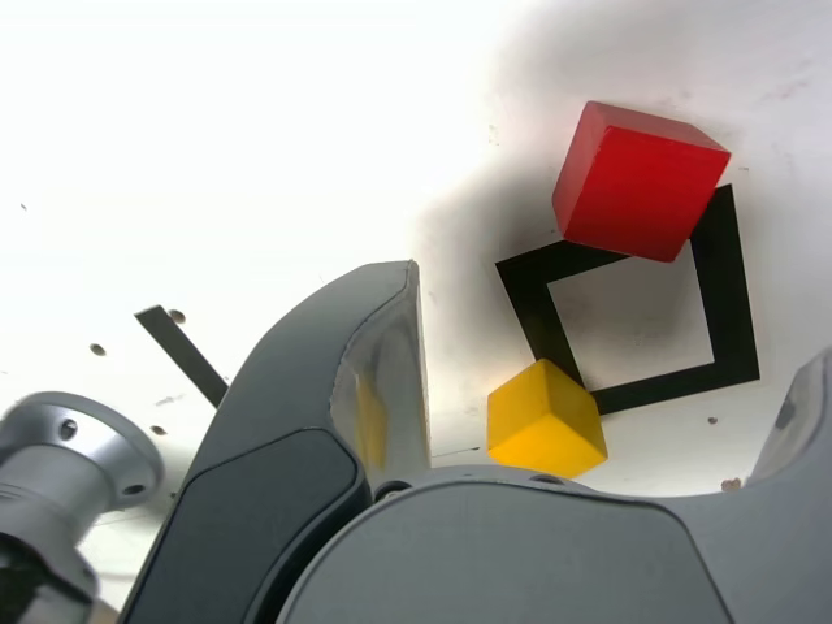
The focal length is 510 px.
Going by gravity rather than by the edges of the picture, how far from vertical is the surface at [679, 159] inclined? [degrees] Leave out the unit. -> 88
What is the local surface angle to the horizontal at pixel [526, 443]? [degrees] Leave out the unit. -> 1
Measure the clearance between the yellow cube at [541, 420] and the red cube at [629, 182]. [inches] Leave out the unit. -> 3.2
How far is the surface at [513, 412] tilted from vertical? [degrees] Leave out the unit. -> 6
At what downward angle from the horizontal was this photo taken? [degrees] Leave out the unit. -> 56
